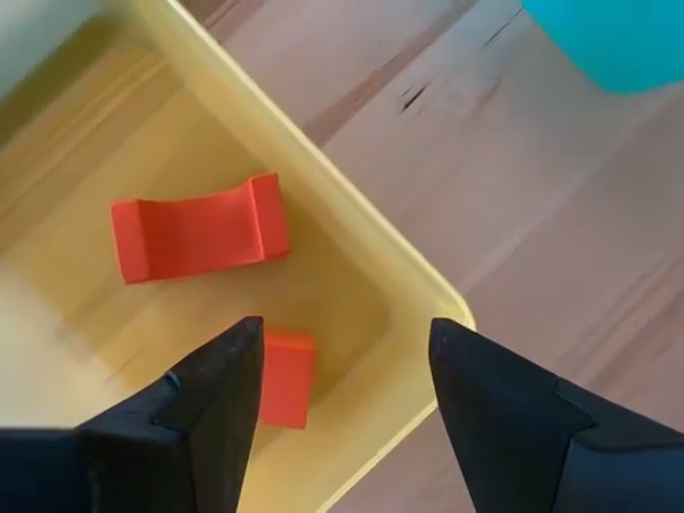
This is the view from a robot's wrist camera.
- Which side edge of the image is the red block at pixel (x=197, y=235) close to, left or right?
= left
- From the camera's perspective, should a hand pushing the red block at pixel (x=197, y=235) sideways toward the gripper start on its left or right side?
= left
